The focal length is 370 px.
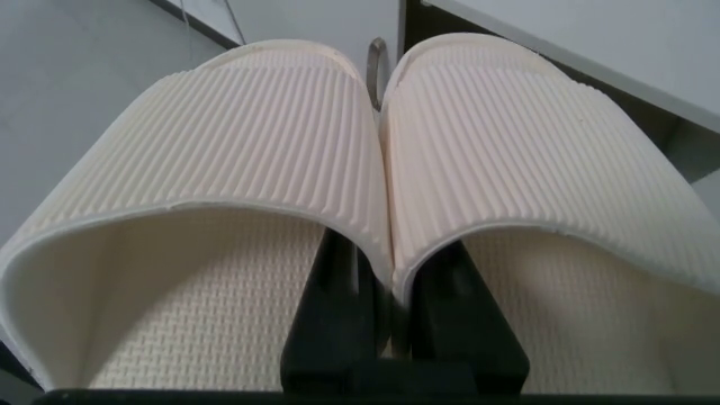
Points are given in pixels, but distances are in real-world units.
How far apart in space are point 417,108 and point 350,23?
11.78 inches

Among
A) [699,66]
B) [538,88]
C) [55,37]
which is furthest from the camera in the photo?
[55,37]

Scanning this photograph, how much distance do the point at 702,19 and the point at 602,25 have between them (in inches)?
2.66

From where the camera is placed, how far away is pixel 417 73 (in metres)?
0.150

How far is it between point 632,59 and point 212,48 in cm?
153.3

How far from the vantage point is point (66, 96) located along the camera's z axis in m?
1.489

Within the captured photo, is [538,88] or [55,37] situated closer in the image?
[538,88]

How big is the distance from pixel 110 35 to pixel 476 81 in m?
1.918

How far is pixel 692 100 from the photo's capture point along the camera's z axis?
23.4cm

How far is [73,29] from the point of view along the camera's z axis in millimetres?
1597

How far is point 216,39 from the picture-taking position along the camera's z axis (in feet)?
4.844

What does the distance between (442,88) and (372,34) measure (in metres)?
0.273

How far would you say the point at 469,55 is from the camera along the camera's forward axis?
0.546 ft

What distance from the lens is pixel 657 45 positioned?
0.829 feet

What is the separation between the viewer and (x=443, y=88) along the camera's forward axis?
5.21 inches

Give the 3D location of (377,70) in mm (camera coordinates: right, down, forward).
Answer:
(21, -144, 407)

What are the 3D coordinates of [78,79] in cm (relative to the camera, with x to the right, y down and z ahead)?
(-115.1, -49.7, 150.8)

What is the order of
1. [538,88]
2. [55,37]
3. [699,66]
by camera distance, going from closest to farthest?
1. [538,88]
2. [699,66]
3. [55,37]

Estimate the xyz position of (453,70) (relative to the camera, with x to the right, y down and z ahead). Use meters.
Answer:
(0.037, -0.051, 0.144)

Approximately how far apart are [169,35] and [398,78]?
5.611 ft

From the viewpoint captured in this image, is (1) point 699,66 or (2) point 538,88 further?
(1) point 699,66

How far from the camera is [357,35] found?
0.389 meters
